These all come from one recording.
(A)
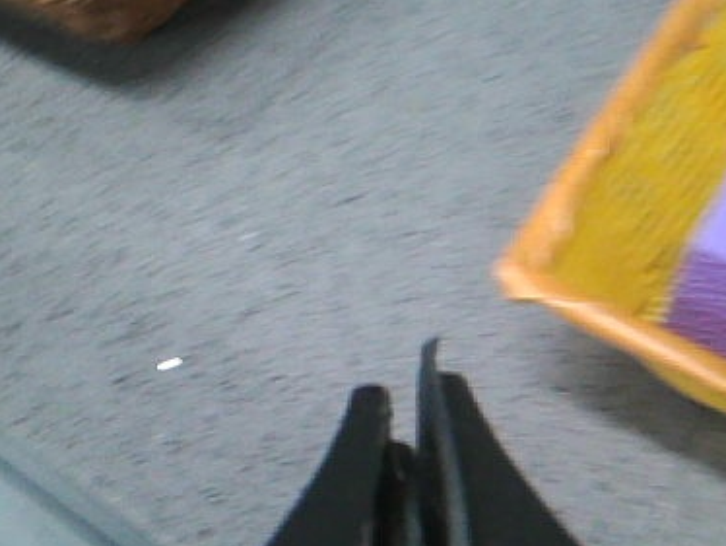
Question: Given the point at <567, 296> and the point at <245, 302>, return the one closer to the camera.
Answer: the point at <567, 296>

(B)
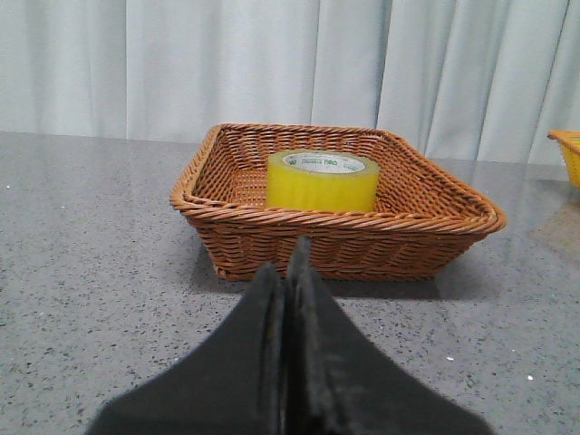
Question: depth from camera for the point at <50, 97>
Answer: ~74.9 centimeters

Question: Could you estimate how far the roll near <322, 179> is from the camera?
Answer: ~39.0 centimeters

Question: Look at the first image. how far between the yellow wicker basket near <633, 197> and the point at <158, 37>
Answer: ~26.5 centimeters

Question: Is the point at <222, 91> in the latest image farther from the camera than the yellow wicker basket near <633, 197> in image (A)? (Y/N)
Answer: Y

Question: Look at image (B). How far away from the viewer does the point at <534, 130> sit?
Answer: ~79.4 centimeters

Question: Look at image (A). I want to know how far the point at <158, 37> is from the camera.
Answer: ~48.0 centimeters

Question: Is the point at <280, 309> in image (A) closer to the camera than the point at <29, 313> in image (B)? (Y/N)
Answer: N

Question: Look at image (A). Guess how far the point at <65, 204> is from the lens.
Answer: ~41.7 centimeters

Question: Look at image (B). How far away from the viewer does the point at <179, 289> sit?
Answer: ~32.0 centimeters

